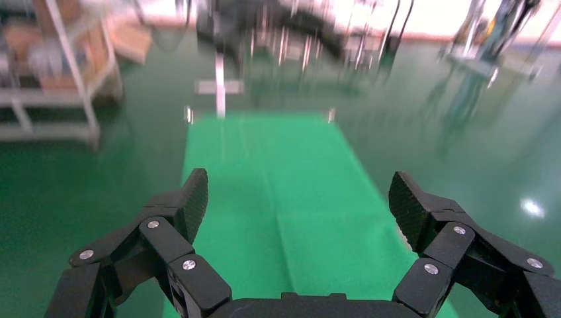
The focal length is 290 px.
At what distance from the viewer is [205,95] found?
243.2 centimetres

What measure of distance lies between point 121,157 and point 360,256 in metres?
1.60

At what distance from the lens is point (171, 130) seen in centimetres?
200.4

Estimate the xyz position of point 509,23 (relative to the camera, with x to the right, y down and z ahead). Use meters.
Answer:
(2.788, -1.699, 3.505)

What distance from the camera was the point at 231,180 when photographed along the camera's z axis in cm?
86.8

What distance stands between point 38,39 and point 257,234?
171.9cm

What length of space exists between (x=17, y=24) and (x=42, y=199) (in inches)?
37.87

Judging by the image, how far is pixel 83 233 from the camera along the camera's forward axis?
4.274ft

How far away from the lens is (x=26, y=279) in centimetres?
112.5

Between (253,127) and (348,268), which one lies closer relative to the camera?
(348,268)

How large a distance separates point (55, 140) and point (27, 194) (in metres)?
0.49

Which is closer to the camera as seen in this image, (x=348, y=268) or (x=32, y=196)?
(x=348, y=268)

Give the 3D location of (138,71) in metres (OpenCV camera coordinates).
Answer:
(-1.377, -0.864, 2.747)

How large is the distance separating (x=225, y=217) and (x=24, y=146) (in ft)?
5.82

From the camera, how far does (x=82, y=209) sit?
1415 millimetres

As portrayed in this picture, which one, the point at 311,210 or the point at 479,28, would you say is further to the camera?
the point at 479,28

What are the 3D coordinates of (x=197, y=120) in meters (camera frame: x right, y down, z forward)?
(-0.336, -0.166, 1.141)

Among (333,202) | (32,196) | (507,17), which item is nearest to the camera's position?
(333,202)

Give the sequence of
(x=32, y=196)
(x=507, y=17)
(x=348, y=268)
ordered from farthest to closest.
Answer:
1. (x=507, y=17)
2. (x=32, y=196)
3. (x=348, y=268)

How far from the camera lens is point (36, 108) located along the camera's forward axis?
1990mm

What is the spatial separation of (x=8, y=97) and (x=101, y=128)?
516 millimetres

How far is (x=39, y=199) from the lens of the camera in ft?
4.78

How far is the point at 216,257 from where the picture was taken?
659 millimetres
